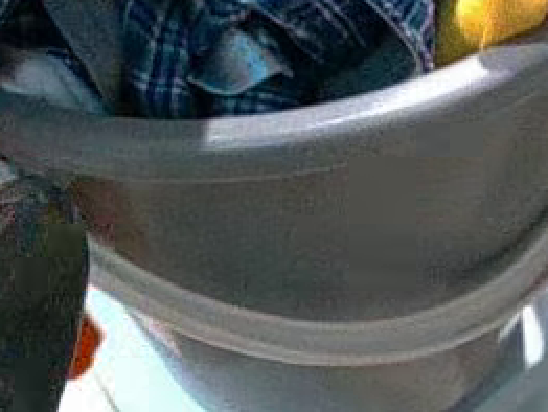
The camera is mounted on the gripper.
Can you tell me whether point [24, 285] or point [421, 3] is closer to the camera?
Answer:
point [24, 285]
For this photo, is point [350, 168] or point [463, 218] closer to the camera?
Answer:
point [350, 168]
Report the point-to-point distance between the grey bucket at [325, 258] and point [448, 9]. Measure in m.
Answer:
0.089 m
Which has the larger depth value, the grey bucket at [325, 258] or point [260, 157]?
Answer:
the grey bucket at [325, 258]
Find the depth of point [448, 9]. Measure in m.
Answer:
0.263 m
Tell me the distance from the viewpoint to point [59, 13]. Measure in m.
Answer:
0.264 m
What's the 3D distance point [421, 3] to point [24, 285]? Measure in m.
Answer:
0.199 m
